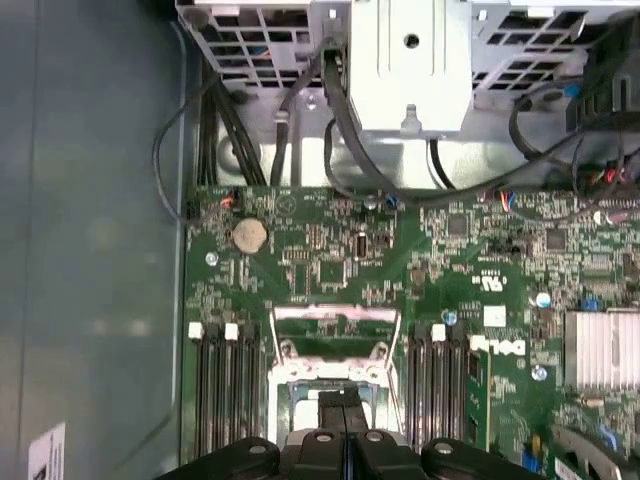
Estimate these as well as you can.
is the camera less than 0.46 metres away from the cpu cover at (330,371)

yes

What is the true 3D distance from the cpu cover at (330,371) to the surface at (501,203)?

It's about 0.141 metres.

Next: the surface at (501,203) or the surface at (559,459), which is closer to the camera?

The surface at (559,459).

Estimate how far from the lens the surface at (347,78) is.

About 0.163 metres from the camera.

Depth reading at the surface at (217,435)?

I'd say 0.233 metres.

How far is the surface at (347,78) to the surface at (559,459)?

Approximately 0.212 metres.

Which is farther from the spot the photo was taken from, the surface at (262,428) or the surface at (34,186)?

The surface at (262,428) lies farther out.

